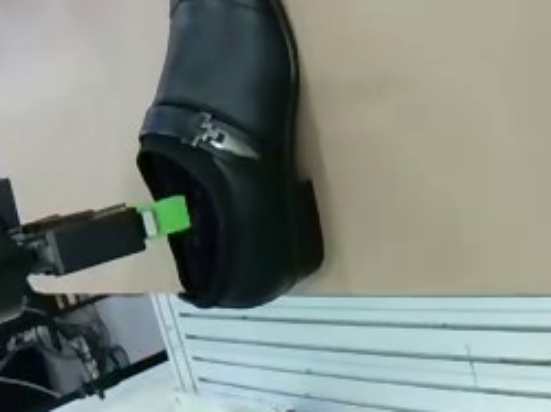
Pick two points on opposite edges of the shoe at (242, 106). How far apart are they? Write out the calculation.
True size ≈ 10.0 cm
Opposite edges: (147, 119), (295, 99)
Apparent size = √((295 − 147)² + (119 − 99)²) = 149 px
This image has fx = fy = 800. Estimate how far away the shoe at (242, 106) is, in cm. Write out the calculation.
Depth = focal length × true size / apparent size = 800 × 10.0 / 149 = 53.7 cm
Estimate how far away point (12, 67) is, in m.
0.833
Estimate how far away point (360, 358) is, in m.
0.793
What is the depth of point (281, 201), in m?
0.520
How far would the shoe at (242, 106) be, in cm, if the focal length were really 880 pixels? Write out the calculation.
Depth = focal length × true size / apparent size = 880 × 10.0 / 149 = 59.1 cm
